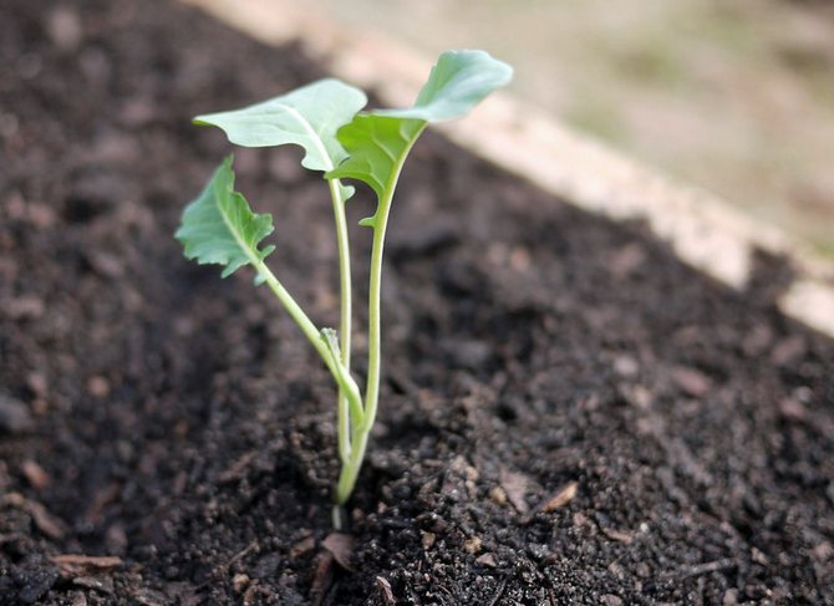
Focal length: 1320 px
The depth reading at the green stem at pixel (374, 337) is 32.6 centimeters.
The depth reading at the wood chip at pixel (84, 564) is 35.8 centimeters.
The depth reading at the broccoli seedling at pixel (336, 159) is 33.1 centimeters.
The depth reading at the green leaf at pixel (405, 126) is 29.4 centimeters.
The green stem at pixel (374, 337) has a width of 0.3 centimeters.
